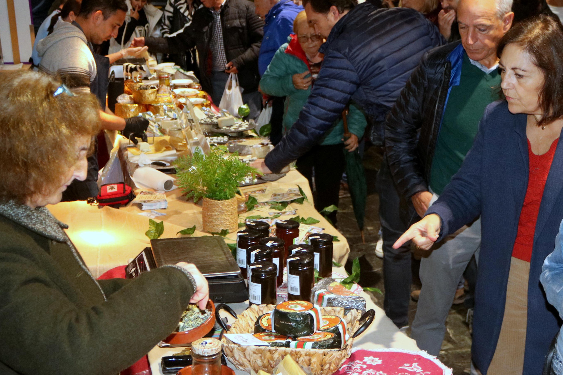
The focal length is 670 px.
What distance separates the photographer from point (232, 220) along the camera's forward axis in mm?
2450

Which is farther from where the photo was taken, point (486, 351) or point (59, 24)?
point (59, 24)

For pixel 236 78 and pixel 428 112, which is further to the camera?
pixel 236 78

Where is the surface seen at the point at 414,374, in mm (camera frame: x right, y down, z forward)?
(320, 451, 1614)

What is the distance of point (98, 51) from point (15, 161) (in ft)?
15.9

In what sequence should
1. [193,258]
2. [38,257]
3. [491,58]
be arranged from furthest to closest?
[491,58]
[193,258]
[38,257]

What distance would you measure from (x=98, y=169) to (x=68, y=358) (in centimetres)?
321

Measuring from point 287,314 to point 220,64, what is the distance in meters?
4.68

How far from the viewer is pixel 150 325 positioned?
4.13 ft

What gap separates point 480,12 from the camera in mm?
2315

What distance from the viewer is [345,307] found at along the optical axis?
1797 mm

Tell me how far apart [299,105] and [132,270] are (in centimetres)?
221

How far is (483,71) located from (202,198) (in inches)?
46.9

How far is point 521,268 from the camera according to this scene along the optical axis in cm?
201

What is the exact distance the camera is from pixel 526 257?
200 centimetres

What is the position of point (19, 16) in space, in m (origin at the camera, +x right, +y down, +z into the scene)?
(-2.16, -1.42, 5.65)

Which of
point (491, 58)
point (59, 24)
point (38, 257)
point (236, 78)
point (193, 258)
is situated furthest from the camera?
point (236, 78)

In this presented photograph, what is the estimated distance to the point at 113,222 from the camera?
253 cm

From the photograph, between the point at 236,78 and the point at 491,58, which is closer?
the point at 491,58

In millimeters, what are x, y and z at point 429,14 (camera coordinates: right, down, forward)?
(1123, -1311, 4949)

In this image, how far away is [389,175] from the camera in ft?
9.93

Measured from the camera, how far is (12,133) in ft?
4.02

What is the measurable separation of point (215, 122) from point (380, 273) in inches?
53.2
